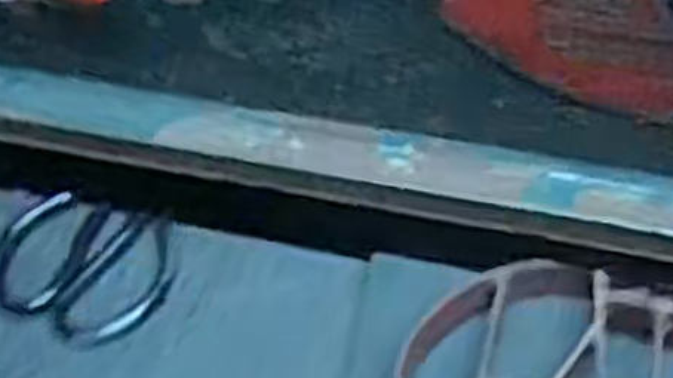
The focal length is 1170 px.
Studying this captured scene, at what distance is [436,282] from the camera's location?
0.62 m

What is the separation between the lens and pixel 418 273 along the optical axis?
0.63 metres

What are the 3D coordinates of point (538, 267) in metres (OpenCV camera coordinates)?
(0.104, 0.040, 0.596)

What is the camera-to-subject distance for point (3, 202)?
693mm

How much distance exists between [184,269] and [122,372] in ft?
0.22

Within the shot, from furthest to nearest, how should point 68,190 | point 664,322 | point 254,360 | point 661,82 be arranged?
point 68,190 > point 254,360 > point 664,322 > point 661,82

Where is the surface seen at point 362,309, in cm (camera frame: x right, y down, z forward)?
(1.4, 6.5, 62.9)

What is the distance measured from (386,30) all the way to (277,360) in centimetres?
19.2

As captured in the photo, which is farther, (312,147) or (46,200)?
(46,200)

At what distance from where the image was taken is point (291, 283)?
650mm

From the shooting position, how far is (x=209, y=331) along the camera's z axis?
0.65 meters

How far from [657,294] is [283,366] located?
19.9 centimetres

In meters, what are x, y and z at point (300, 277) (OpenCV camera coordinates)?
(-0.020, 0.049, 0.650)

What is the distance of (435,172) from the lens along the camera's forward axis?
1.929ft

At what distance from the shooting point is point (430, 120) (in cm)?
58.4

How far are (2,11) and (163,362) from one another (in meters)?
0.20

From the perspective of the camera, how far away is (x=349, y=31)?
1.801 feet

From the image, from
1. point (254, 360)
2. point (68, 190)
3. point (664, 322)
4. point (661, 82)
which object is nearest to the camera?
point (661, 82)

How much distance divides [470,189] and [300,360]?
0.431ft

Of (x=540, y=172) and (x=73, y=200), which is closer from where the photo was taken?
(x=540, y=172)

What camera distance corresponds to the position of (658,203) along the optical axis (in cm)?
55.9

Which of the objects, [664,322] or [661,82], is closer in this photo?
[661,82]

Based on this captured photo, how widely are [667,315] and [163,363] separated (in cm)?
26.9
